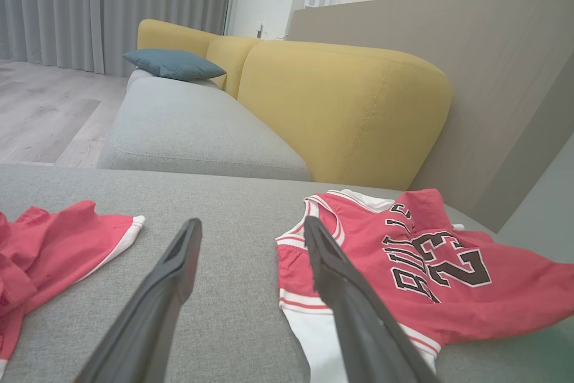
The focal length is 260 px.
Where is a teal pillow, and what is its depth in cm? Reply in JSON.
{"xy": [174, 64], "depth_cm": 149.8}
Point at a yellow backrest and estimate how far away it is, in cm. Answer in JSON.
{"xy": [346, 107], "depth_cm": 69.0}
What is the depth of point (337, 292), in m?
0.076
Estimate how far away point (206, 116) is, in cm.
82.5
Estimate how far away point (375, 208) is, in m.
0.450
